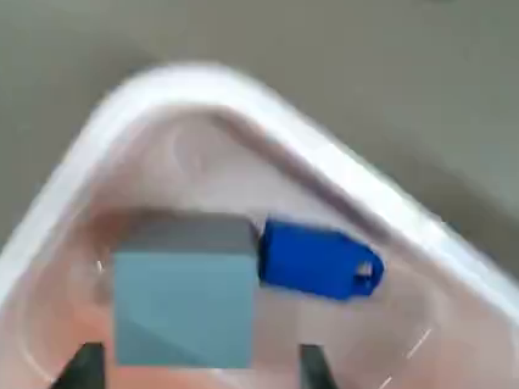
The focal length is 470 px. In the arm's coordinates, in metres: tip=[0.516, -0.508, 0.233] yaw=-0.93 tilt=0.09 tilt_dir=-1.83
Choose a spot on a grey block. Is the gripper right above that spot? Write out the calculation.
Grey block: pixel (184, 289)
Spot straight below the gripper: (206, 254)
Error right in the picture ~ -0.014 m
Error up in the picture ~ -0.020 m
Picture right, in the arm's axes = (cos(yaw), sin(yaw)) = (cos(-0.93), sin(-0.93)) = (0.598, -0.802)
Picture up, in the arm's axes = (-sin(yaw), cos(yaw)) = (0.802, 0.598)
Move = error right * picture right + error up * picture up = -0.014 * (0.598, -0.802) + (-0.020) * (0.802, 0.598) = (-0.024, -0.001) m
New position = tip + move = (0.516, -0.508) + (-0.024, -0.001) = (0.492, -0.509) m
Distance to move = sqrt((-0.024)**2 + (-0.001)**2) = 0.024 m
Lined up (within 0.02 m)? 0.024 >= 0.02, so no
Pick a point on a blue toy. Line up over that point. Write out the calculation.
Blue toy: pixel (322, 262)
Spot straight below the gripper: (206, 254)
Error right in the picture ~ 0.081 m
Error up in the picture ~ -0.025 m
Picture right, in the arm's axes = (cos(yaw), sin(yaw)) = (cos(-0.93), sin(-0.93)) = (0.598, -0.802)
Picture up, in the arm's axes = (-sin(yaw), cos(yaw)) = (0.802, 0.598)
Move = error right * picture right + error up * picture up = 0.081 * (0.598, -0.802) + (-0.025) * (0.802, 0.598) = (0.028, -0.080) m
New position = tip + move = (0.516, -0.508) + (0.028, -0.080) = (0.544, -0.588) m
Distance to move = sqrt(0.028**2 + (-0.080)**2) = 0.085 m
Lined up before the move (within 0.02 m)? 0.085 >= 0.02, so no
